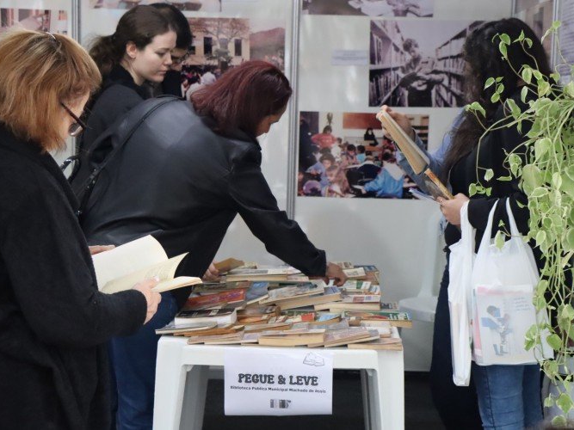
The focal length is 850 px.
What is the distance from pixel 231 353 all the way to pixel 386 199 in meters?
2.17

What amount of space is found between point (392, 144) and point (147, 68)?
1.39 m

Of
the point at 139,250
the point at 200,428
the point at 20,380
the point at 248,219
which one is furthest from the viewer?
the point at 200,428

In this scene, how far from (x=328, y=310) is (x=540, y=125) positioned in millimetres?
1233

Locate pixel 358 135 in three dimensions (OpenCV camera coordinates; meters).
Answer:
(0.36, -0.40, 4.22)

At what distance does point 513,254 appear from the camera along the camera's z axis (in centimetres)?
224

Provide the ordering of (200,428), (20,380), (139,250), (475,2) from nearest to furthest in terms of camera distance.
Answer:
(20,380), (139,250), (200,428), (475,2)

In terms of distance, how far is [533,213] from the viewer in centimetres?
143

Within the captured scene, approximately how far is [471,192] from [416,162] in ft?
2.73

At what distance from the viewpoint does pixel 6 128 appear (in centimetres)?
159

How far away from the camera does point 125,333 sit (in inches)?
68.6

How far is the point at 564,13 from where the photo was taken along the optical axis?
11.4 feet

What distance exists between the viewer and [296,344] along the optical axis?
7.27ft

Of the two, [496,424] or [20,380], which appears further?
[496,424]

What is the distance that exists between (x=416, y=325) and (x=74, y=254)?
9.74 ft

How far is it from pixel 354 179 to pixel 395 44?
0.69 m

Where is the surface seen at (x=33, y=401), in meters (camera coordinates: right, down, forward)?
(-0.49, 0.36, 1.64)

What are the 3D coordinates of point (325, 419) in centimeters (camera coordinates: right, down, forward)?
(18, 93, 384)

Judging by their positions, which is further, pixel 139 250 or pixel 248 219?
pixel 248 219

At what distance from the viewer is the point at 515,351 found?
224 cm

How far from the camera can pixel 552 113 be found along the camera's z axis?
56.5 inches

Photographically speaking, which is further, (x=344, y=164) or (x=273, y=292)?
(x=344, y=164)

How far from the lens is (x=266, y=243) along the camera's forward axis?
267 centimetres
